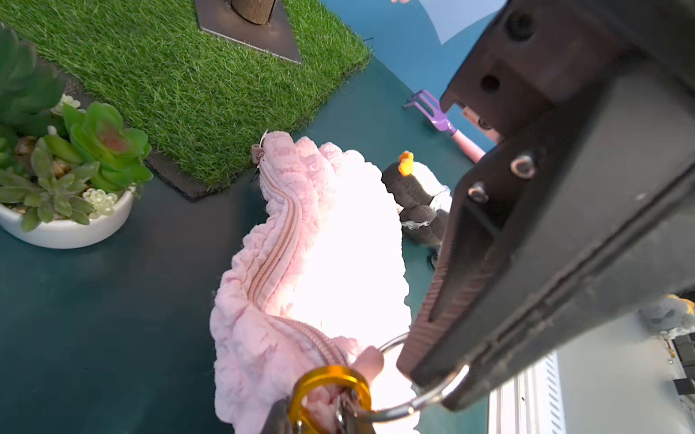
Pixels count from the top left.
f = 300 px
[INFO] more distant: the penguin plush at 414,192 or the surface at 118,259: penguin plush at 414,192
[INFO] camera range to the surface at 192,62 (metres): 0.304
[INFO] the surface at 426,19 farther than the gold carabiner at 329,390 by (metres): 0.505
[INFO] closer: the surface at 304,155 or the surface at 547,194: surface at 547,194
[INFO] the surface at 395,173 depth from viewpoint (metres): 0.328
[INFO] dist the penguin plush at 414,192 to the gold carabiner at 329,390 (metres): 0.258
